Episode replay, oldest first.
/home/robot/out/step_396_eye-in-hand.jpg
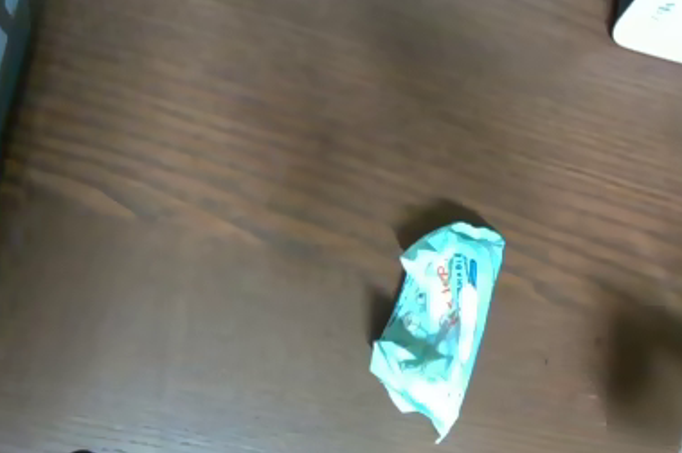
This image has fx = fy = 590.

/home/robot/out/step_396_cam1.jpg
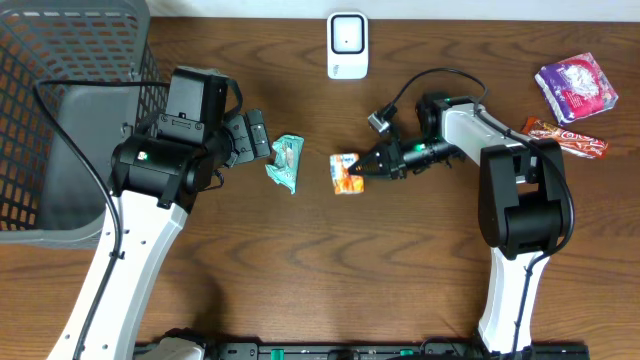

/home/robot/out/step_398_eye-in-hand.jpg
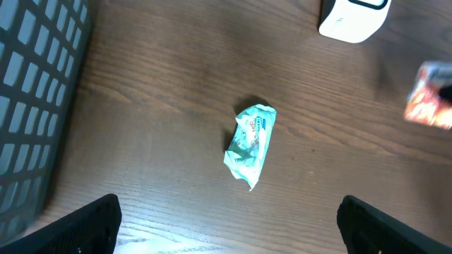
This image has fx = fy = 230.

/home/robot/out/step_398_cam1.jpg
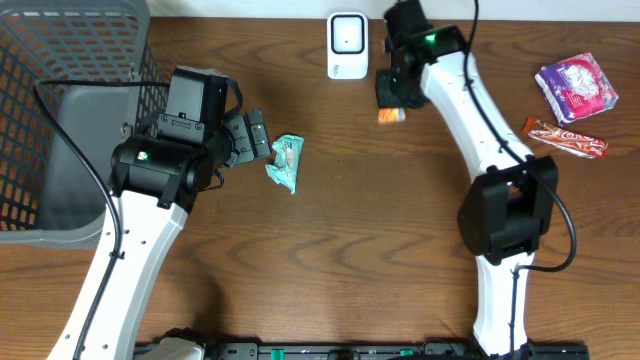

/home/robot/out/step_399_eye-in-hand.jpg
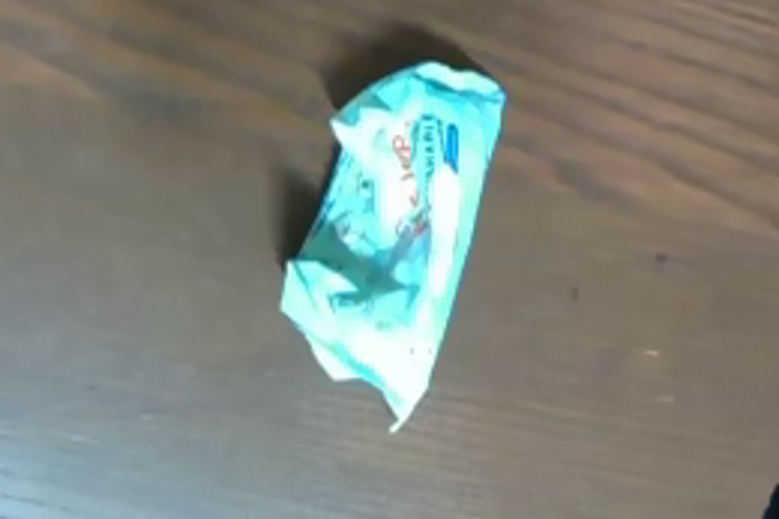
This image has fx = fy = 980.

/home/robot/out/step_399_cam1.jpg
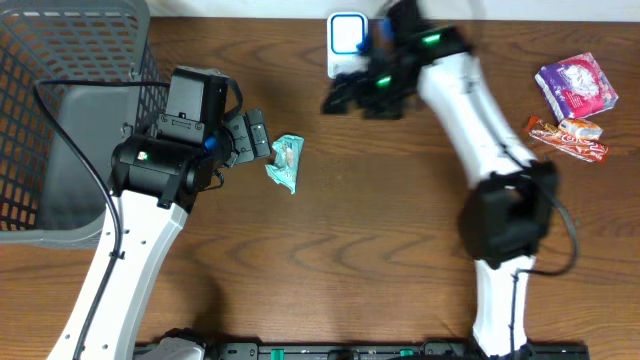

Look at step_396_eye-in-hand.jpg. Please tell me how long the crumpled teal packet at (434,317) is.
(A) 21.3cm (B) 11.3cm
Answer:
(B) 11.3cm
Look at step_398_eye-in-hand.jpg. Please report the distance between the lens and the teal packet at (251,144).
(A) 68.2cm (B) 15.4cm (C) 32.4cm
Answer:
(C) 32.4cm
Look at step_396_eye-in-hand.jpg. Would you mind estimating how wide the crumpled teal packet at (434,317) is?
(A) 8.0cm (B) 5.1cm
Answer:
(B) 5.1cm
